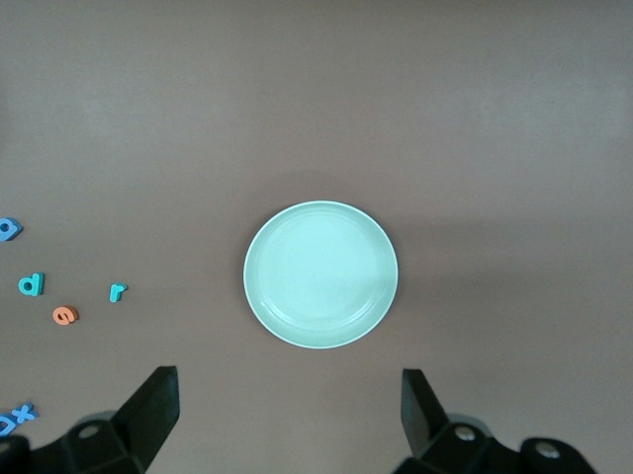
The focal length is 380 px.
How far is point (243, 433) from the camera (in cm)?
55.7
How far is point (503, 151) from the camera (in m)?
0.493
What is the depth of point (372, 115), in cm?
47.6
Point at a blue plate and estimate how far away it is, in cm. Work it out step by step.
Pixel: (321, 264)
Opposite edges: (243, 275), (397, 275)
Size in the image = 397 − 243 = 154 px
Actual size ≈ 19.8 cm
Distance = focal length × actual size / size in the image = 380 × 19.8 / 154 = 48.9 cm
